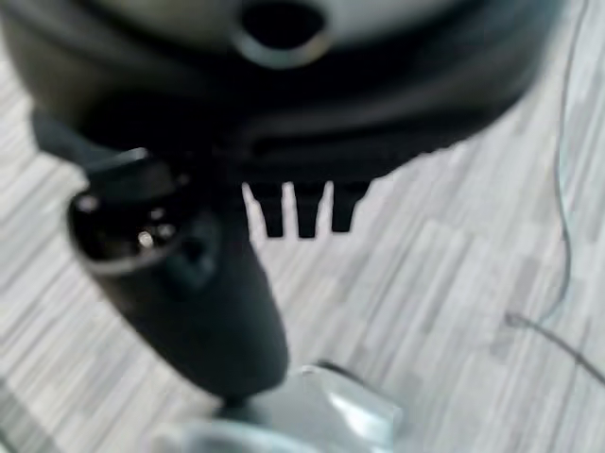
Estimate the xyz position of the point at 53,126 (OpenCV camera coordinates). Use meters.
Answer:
(-0.047, -0.021, 0.053)

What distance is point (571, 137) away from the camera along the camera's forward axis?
2.505 feet

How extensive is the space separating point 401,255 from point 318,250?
0.205 metres

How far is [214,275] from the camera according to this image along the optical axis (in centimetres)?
9.0

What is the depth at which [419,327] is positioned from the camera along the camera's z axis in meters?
0.622

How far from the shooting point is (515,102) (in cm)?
6.1

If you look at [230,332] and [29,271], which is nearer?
[230,332]

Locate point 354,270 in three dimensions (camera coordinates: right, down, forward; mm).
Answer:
(130, 83, 698)

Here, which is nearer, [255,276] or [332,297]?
[255,276]

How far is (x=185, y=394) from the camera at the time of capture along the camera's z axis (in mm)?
640

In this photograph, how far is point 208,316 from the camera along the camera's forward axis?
98mm

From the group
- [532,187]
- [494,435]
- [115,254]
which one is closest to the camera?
[115,254]

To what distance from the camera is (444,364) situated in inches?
22.90

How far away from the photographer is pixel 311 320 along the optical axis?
0.659 meters

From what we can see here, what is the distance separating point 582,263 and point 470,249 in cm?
23.9

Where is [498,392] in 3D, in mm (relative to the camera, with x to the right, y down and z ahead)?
(383, 303, 554)

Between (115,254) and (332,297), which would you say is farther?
(332,297)

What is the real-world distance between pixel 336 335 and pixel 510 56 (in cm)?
64.0

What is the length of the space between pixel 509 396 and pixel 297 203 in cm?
68.7

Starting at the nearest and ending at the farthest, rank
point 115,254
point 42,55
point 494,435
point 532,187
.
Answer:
point 42,55
point 115,254
point 494,435
point 532,187

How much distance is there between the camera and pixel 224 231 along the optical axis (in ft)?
0.286

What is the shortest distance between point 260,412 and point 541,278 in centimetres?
76.0

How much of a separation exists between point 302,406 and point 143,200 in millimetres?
139
